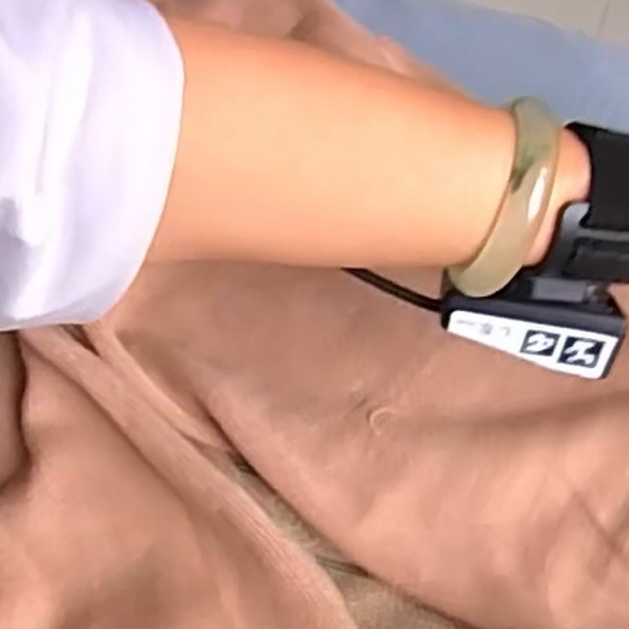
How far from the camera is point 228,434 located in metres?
0.445

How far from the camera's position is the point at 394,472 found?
43.7 cm

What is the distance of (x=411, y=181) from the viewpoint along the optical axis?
0.279 m

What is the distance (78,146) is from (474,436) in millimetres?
263

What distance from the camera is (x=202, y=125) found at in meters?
0.256

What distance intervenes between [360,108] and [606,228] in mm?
91

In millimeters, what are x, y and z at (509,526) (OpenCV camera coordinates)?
(88, 96, 417)

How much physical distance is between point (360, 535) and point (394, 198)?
0.644 ft

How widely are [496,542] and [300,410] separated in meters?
0.115

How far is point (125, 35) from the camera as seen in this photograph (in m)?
0.247

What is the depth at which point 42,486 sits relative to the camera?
453mm

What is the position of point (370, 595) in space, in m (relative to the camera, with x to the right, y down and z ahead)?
(0.027, 0.126, 0.427)

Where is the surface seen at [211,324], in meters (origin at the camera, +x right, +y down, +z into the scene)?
(-0.053, 0.005, 0.514)

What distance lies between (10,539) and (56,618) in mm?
41

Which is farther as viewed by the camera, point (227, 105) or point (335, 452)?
point (335, 452)

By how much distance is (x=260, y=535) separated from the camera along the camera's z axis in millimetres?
413

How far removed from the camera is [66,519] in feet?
1.475

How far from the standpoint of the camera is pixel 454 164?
0.920 ft

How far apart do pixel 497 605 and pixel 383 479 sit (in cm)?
7.6
